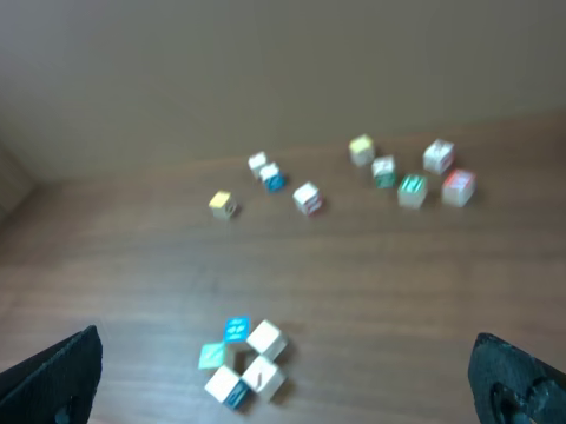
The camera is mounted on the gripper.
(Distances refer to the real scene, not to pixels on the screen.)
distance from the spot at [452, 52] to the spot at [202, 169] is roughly 19.9 inches
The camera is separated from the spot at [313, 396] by 16.1 inches.
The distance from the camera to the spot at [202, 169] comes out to 31.6 inches.
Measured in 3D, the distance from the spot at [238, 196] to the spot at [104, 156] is 15.6 inches.
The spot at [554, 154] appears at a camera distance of 21.0 inches.
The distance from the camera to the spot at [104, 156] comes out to 34.9 inches.
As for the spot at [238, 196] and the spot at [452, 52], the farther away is the spot at [238, 196].
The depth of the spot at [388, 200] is 22.6 inches.
